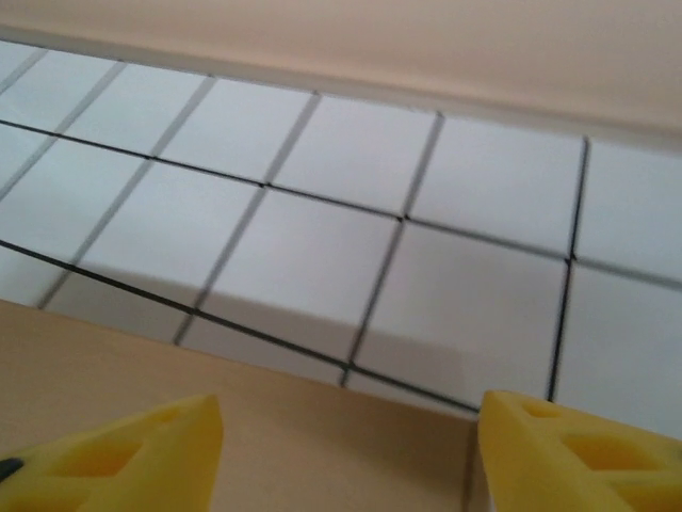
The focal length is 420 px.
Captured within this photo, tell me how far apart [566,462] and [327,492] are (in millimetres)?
110

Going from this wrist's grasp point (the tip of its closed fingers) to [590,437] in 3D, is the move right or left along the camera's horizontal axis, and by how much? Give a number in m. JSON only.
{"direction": "right", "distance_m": 0.039}

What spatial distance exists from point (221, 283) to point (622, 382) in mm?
224

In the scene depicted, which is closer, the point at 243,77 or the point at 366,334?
the point at 366,334

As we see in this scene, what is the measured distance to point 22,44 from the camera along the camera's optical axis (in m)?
0.43

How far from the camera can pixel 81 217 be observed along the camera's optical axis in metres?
0.30

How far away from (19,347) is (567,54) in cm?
36.0

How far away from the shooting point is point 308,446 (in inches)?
6.21

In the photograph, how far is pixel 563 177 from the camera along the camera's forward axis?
0.27m

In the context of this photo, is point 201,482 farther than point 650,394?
No

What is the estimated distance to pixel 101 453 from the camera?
0.07m

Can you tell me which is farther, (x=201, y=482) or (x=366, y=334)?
(x=366, y=334)

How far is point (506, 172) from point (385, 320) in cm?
13.1

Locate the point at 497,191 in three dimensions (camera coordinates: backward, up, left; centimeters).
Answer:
(-27.0, 4.4, -10.1)

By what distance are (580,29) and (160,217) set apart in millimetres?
302

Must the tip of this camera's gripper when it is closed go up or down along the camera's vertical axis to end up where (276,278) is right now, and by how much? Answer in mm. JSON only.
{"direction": "up", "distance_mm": 23}

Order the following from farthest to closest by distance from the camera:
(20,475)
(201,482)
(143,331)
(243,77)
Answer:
(243,77) → (143,331) → (201,482) → (20,475)

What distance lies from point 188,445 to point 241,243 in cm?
20.4

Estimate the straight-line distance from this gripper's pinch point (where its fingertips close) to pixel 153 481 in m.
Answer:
0.04

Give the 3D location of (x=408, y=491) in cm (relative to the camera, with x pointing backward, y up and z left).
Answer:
(-14.7, -8.1, -2.4)

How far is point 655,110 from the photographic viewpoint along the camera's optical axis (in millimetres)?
282

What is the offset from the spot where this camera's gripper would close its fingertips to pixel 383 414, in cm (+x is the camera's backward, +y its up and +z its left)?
(-6.7, -2.4, -1.4)

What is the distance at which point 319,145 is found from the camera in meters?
0.31

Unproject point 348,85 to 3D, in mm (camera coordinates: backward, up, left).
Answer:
(-338, 140, -7)

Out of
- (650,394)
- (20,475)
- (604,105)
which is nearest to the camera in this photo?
(20,475)

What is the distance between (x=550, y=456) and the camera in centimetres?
6.3

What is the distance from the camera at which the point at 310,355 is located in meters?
0.23
